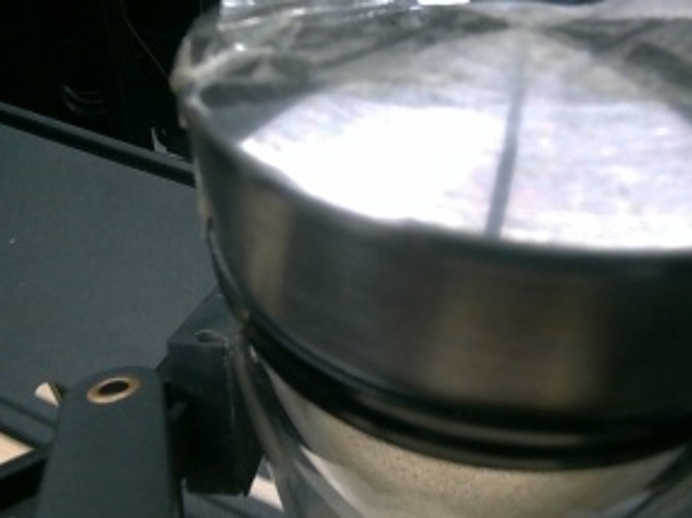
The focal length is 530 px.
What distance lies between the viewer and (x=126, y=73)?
122.4 cm

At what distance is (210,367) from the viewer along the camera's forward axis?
7.5 centimetres

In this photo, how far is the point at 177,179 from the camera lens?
0.353 metres

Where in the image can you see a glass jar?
(522, 203)

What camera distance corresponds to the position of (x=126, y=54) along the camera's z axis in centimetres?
119.9

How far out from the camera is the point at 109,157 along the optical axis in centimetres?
36.7
